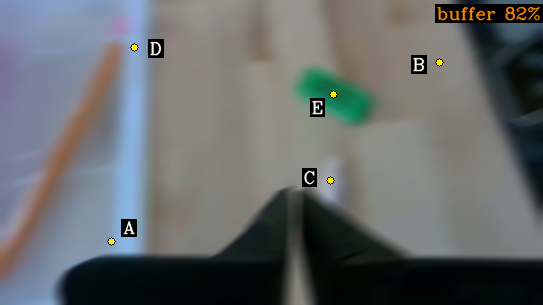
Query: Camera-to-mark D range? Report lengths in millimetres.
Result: 186 millimetres
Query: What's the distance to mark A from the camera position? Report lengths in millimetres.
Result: 154 millimetres
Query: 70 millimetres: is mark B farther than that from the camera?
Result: yes
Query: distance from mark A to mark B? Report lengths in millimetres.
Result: 221 millimetres
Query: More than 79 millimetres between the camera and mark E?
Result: yes
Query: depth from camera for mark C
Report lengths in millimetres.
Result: 155 millimetres
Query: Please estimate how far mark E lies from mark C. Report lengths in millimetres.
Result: 52 millimetres
